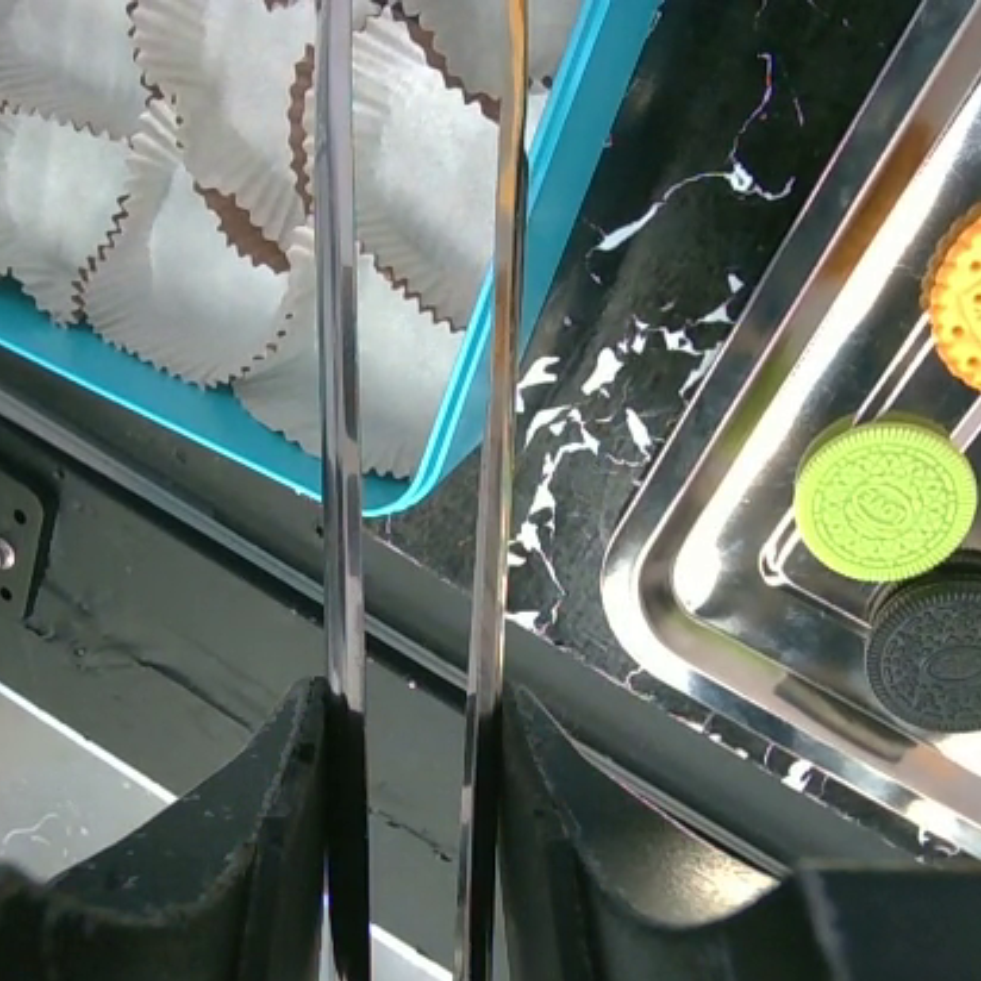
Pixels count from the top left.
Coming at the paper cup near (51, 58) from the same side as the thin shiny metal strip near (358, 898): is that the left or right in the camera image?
Right.
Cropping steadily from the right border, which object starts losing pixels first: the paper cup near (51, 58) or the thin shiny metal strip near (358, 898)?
The thin shiny metal strip.
